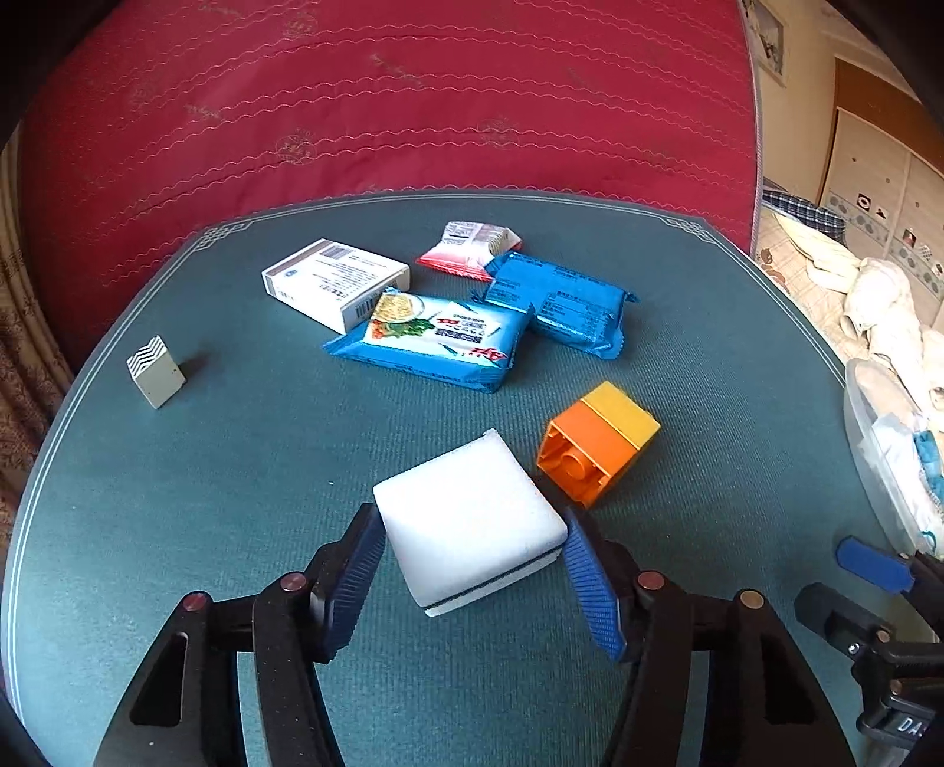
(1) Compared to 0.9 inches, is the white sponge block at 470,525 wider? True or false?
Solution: True.
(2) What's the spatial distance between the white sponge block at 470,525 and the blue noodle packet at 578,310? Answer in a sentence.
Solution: Between the white sponge block at 470,525 and the blue noodle packet at 578,310, the distance is 5.7 inches.
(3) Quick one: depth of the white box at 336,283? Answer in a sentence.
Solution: The distance from the camera to the white box at 336,283 is 8.5 inches.
